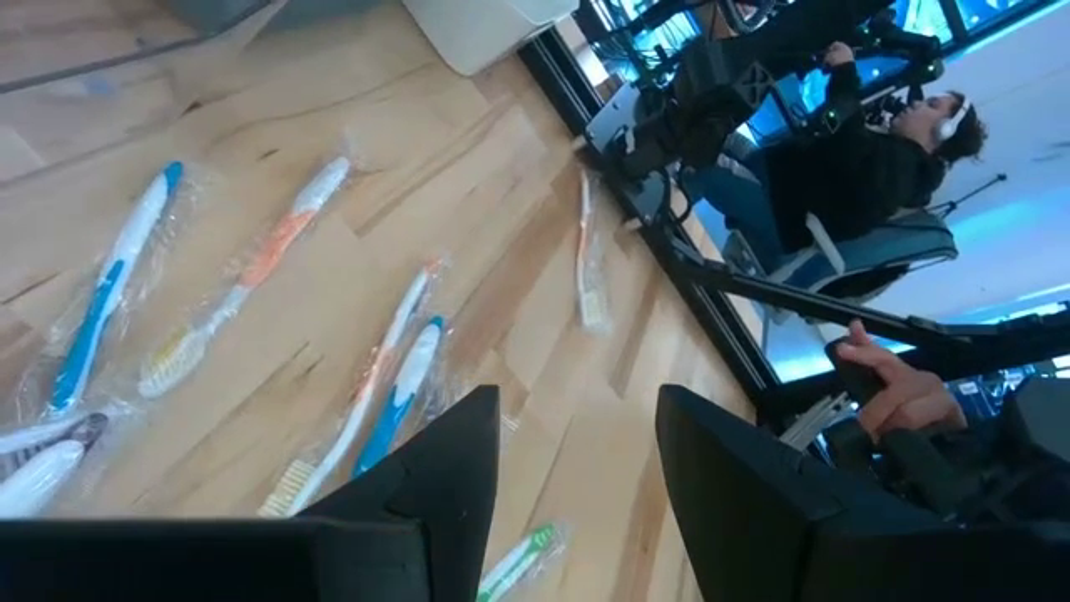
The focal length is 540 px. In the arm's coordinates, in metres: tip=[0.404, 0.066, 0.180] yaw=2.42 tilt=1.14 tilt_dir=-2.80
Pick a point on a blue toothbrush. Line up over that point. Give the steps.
Blue toothbrush: pixel (112, 278)
Going straight down, the gripper lands at: (231, 527)
Gap right in the picture ≈ -0.074 m
Gap up in the picture ≈ 0.083 m
Picture right, in the arm's axes = (cos(yaw), sin(yaw)) = (cos(2.42), sin(2.42)) = (-0.751, 0.661)
Picture up, in the arm's axes = (-sin(yaw), cos(yaw)) = (-0.661, -0.751)
Move = gap right × picture right + gap up × picture up = -0.074 × (-0.751, 0.661) + 0.083 × (-0.661, -0.751) = (0.001, -0.111) m
Goal = tip + move = (0.404, 0.066) + (0.001, -0.111) = (0.405, -0.045) m
Length of the move = √(0.001² + (-0.111)²) = 0.111 m
Lined up already (within 0.02 m)? 0.111 ≥ 0.02, so no
